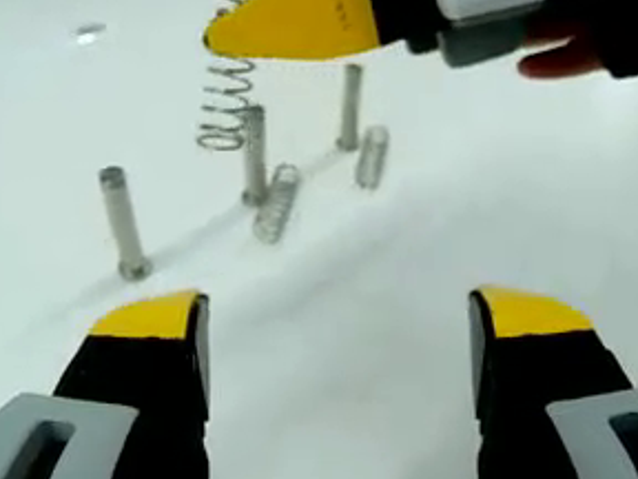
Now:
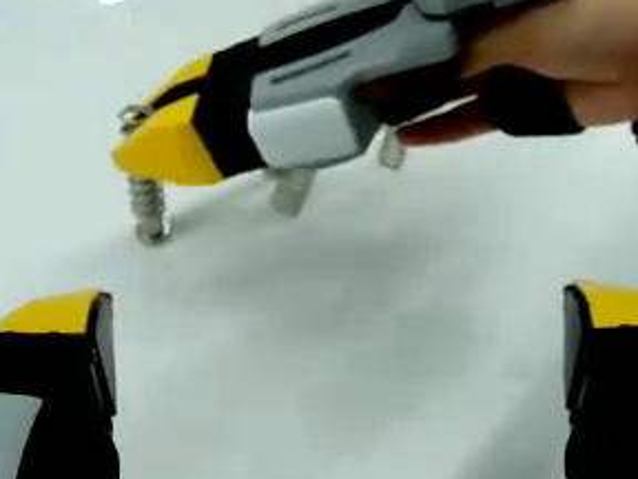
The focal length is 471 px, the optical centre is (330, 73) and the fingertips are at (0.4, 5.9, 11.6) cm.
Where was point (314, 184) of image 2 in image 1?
[293, 210]
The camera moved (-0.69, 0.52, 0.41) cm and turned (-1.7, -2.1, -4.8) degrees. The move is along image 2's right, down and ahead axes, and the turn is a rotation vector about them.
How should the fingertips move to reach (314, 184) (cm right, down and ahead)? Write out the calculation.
Match in image 1: (293, 210)
Lens distortion: too large to triangulate
Estimated depth: about 25.2 cm
Right of the camera = (x - centre x) * depth / focal length = (314 - 330) * 25.2 / 471 = -0.9 cm
Down from the camera = (y - centre y) * depth / focal length = (184 - 73) * 25.2 / 471 = 5.9 cm
From the fingertips = (right, down, depth) - fingertips = (-0.9, 5.9, 25.2) - (0.4, 5.9, 11.6) = (-1.3, 0.0, 13.6) cm
Between the fingers? no
